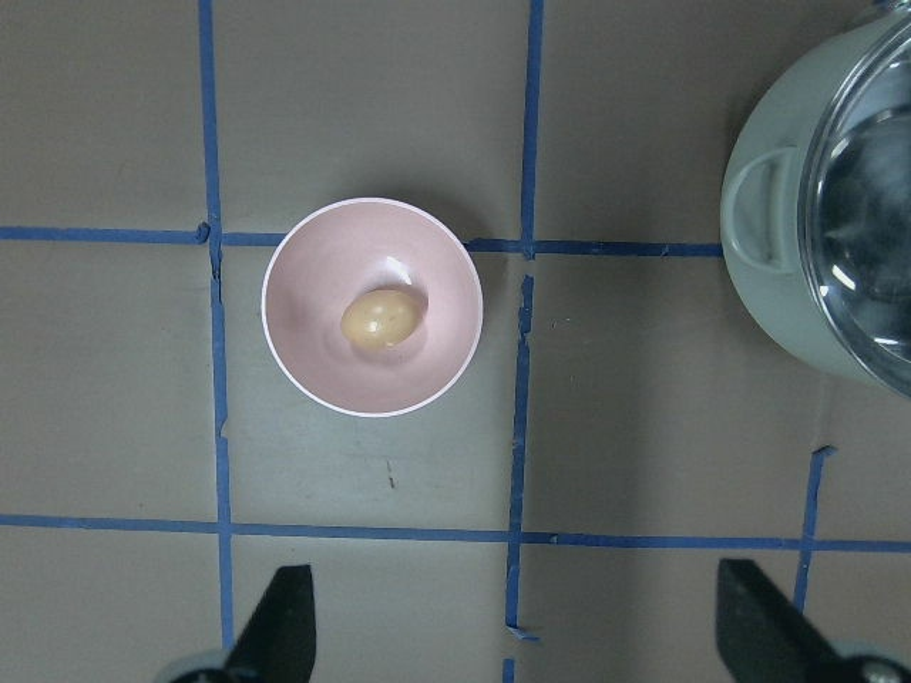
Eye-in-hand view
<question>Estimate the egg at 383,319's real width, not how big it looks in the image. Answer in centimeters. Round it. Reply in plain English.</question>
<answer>6 cm</answer>
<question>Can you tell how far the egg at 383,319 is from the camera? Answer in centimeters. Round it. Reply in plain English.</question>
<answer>I'd estimate 47 cm.</answer>
